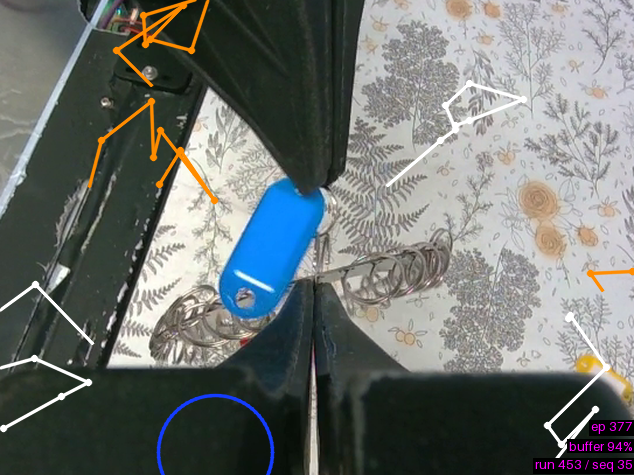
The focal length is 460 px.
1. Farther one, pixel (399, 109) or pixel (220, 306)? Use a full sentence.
As for pixel (399, 109) and pixel (220, 306), the farther away is pixel (399, 109).
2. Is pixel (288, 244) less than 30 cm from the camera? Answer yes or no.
yes
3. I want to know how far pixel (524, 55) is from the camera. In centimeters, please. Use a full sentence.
Along the camera's viewing axis, pixel (524, 55) is 49.2 cm out.
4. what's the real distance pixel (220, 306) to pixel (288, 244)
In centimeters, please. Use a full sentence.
From pixel (220, 306) to pixel (288, 244) it is 24.6 cm.
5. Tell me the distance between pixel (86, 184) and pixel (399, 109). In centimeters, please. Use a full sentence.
Taking depth into account, pixel (86, 184) and pixel (399, 109) are 30.1 cm apart.
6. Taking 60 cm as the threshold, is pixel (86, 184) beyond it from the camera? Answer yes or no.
no
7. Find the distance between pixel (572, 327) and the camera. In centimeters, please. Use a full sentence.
The camera's distance to pixel (572, 327) comes out to 39.4 cm.
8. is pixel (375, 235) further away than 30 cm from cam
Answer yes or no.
yes
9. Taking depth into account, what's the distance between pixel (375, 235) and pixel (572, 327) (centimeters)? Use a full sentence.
The 3D distance between pixel (375, 235) and pixel (572, 327) comes to 18.9 cm.
